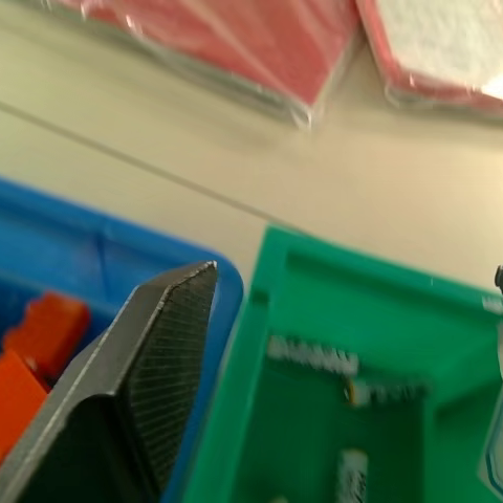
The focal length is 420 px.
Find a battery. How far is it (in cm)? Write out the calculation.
Pixel: (353, 463)
Edges: (337, 475), (367, 476)
Apparent size = √((367 − 337)² + (476 − 475)²) = 30 px
True size ≈ 1.3 cm
Depth = focal length × true size / apparent size = 420 × 1.3 / 30 = 18.2 cm
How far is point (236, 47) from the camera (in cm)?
31.0
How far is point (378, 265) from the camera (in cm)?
15.3
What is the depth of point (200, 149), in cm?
26.9
